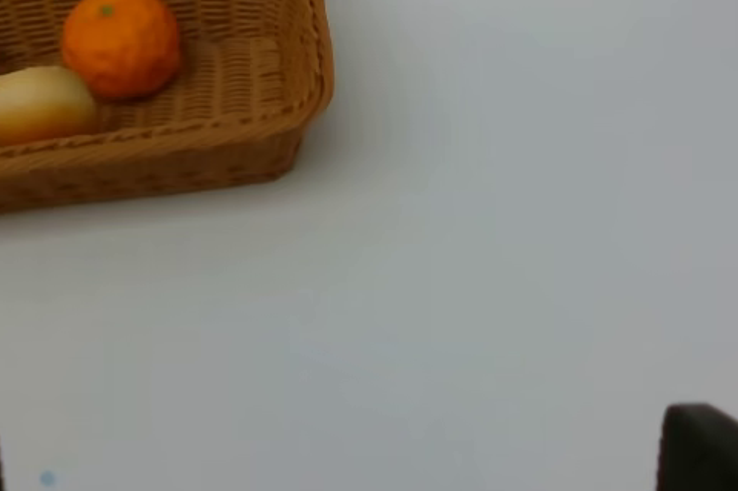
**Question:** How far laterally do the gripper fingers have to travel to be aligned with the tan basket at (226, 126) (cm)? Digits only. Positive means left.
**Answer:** 4.2

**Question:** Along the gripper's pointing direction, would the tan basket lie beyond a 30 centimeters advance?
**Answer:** yes

